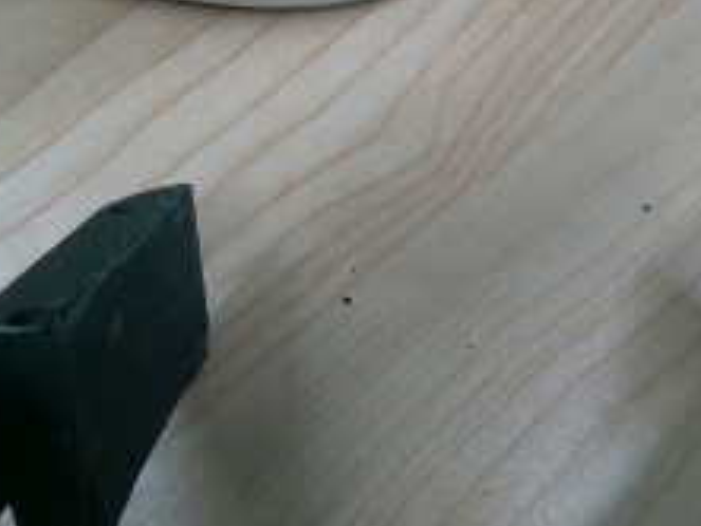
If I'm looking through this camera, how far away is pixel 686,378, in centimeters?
I'd estimate 9.5cm.

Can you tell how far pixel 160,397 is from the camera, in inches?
Depth: 3.2in.

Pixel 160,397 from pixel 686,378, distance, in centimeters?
About 7.1cm apart.

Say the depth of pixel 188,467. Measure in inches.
The depth is 3.8in.

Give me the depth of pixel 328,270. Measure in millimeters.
Its depth is about 107mm.

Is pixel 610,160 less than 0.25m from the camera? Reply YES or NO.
YES

